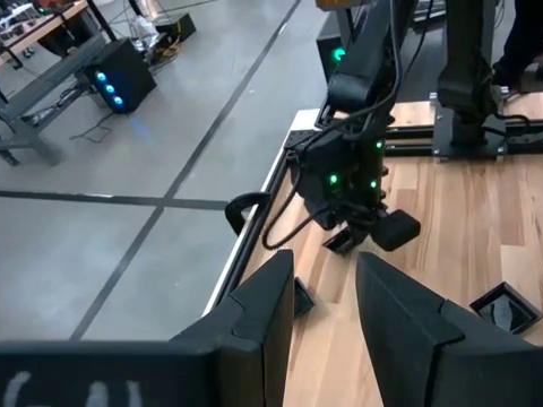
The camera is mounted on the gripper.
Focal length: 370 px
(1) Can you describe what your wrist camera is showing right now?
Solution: My two dark gripper fingers are at the bottom of the view, above a light wooden tabletop. Another black robot arm with green lights and a looping cable is over the table, and small dark square objects sit on the wood. To the left is a grey floor with dark lines, with a black computer case showing blue lights farther back.
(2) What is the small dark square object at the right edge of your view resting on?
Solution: It is resting on the light wooden tabletop.
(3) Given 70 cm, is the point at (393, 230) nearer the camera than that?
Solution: Yes
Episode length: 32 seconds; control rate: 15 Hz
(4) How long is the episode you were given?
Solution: The episode is 32 seconds long.
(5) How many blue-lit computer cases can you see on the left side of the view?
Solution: One
